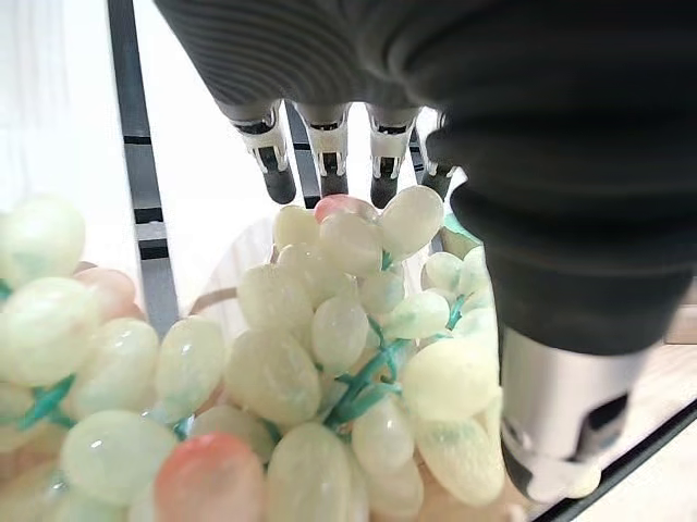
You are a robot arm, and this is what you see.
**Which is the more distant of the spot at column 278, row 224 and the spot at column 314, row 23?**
spot at column 278, row 224

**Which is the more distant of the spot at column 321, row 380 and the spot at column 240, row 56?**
spot at column 321, row 380

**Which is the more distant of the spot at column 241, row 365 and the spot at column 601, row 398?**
spot at column 241, row 365

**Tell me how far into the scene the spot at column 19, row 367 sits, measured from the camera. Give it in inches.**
3.2

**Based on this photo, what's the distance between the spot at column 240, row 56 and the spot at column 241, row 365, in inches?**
2.9

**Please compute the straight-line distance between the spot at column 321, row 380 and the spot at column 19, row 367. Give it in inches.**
2.9

